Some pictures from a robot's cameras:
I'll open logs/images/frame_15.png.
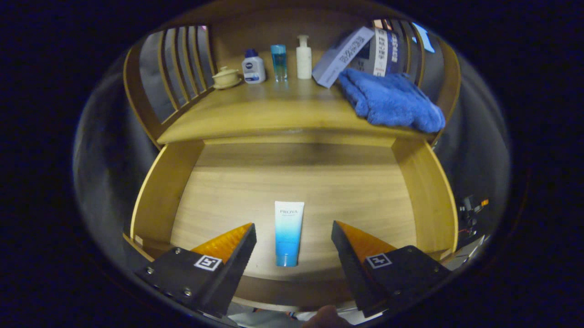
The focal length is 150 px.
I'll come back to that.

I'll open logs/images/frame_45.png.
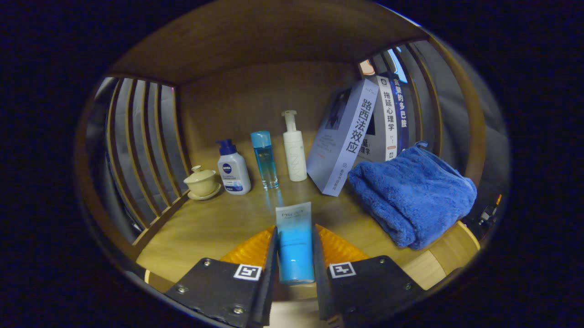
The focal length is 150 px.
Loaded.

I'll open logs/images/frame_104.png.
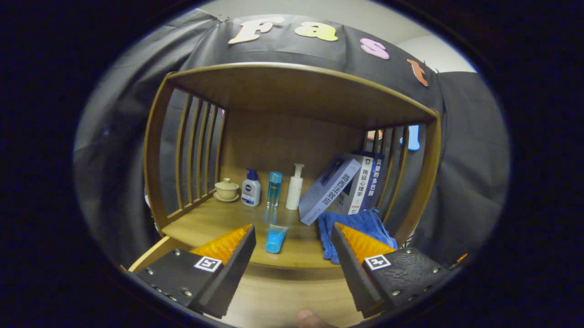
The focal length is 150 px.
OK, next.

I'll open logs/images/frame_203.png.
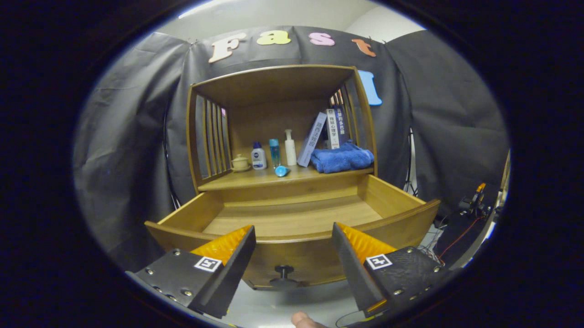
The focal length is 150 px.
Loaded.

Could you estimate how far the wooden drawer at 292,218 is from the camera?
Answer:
15.7 inches
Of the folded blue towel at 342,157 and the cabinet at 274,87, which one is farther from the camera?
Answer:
The cabinet
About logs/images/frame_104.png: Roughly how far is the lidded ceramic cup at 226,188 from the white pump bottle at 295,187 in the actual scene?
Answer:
9.1 inches
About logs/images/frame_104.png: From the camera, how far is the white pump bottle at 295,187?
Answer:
19.7 inches
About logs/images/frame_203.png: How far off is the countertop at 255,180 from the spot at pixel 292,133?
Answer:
15.4 inches
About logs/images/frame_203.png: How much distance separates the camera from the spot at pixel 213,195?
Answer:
17.2 inches
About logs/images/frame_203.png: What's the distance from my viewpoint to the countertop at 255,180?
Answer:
17.3 inches
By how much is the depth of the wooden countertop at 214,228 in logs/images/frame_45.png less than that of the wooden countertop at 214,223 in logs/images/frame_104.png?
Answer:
5.1 inches
